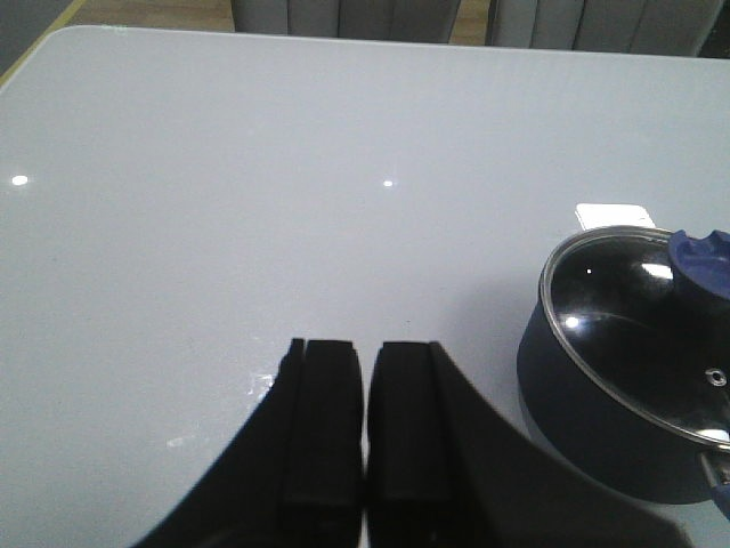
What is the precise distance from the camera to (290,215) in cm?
52.2

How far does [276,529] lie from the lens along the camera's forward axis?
66mm

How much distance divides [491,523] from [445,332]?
0.374 m

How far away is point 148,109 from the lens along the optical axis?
0.638m

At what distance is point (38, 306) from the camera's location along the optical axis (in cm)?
42.3

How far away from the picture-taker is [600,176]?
610 mm

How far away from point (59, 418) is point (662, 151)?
655 millimetres

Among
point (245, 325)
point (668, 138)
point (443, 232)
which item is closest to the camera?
point (245, 325)

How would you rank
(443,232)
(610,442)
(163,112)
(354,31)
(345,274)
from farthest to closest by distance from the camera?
(354,31)
(163,112)
(443,232)
(345,274)
(610,442)

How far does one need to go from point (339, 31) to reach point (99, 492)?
1125mm

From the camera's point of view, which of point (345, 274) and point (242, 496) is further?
point (345, 274)

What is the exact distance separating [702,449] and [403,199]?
335 mm

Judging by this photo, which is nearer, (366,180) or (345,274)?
(345,274)

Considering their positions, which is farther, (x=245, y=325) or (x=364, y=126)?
(x=364, y=126)

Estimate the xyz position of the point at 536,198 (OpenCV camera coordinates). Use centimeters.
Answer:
(17.4, -5.1, 57.1)

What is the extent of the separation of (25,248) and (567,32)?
116.8cm

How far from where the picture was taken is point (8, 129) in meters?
0.586

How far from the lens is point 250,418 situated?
0.087 metres

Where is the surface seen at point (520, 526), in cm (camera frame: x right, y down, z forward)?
(1.7, 3.1, 6.2)

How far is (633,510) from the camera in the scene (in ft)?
0.216

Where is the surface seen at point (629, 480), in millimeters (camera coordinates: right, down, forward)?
(155, 136, 332)

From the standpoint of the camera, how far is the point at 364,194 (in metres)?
0.554

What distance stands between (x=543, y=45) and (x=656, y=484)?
111.6 centimetres
